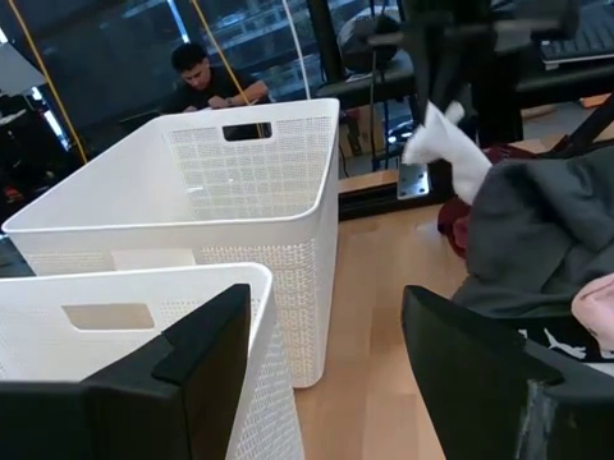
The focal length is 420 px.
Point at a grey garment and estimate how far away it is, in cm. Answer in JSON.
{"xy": [568, 228], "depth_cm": 38.6}
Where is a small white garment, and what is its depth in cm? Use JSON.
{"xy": [440, 141], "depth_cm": 38.2}
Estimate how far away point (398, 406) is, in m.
0.388
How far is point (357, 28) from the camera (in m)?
0.396
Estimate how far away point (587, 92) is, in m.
0.797
